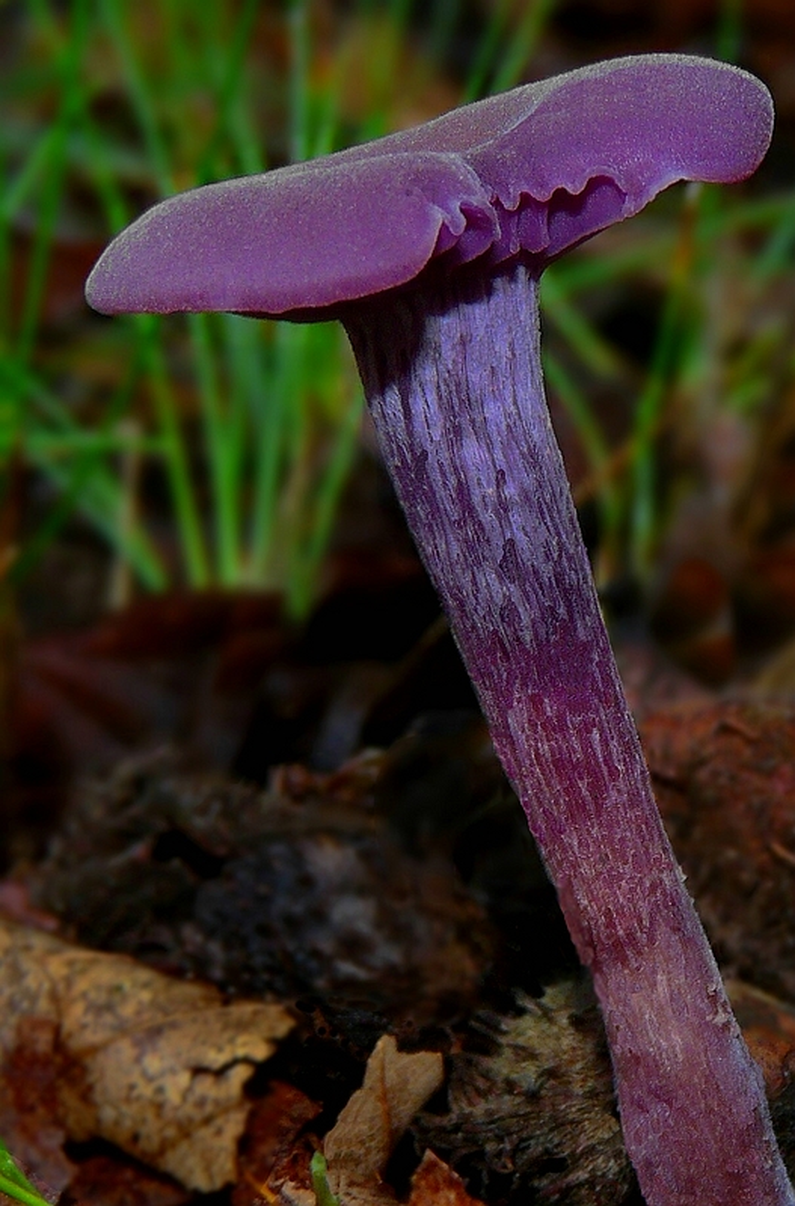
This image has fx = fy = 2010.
What's the length of the vector from the spot at pixel (x=447, y=549) to the mushroom cap located at (x=442, y=193) (cm)? Answer: Around 2.5 centimetres
How far from the camera would you say the mushroom cap located at (x=442, y=193) is (cm)? Answer: Around 11.2 centimetres
What's the range from the camera to the spot at pixel (x=457, y=416) (cm)? Answer: Around 12.5 centimetres
Using depth, how far is the spot at pixel (x=457, y=416) from the spot at pixel (x=524, y=644) (cm)? Answer: Around 1.5 centimetres
What depth would a depth sensor at the camera report for the spot at pixel (x=524, y=644) (cm)? Answer: Around 12.6 centimetres
Please tell me the depth of the spot at pixel (x=447, y=549) as seen from the camera. Give it in cm. Answer: Around 12.7 centimetres
Say the depth of the spot at pixel (x=522, y=293). Give it in cm. Answer: Around 12.5 centimetres
